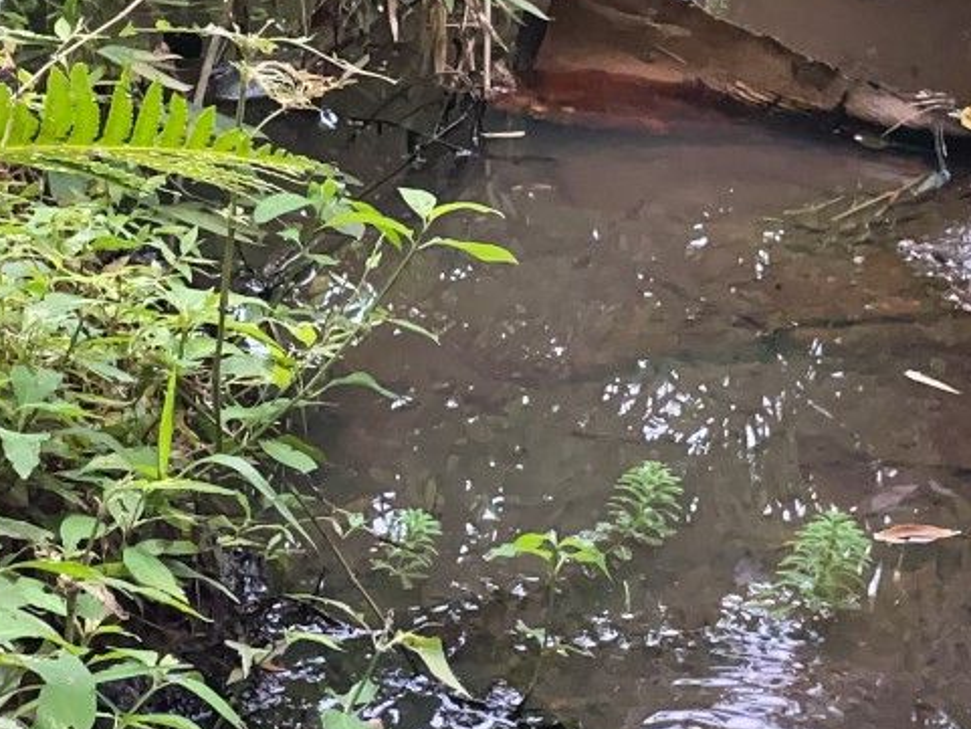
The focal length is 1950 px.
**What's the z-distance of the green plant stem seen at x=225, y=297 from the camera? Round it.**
The green plant stem seen at x=225, y=297 appears at a camera distance of 5ft.

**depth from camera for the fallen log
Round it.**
Measured from the camera, the fallen log is 9ft away.

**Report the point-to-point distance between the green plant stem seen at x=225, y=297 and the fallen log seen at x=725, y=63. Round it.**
A straight line from the green plant stem seen at x=225, y=297 to the fallen log seen at x=725, y=63 would be 5ft long.

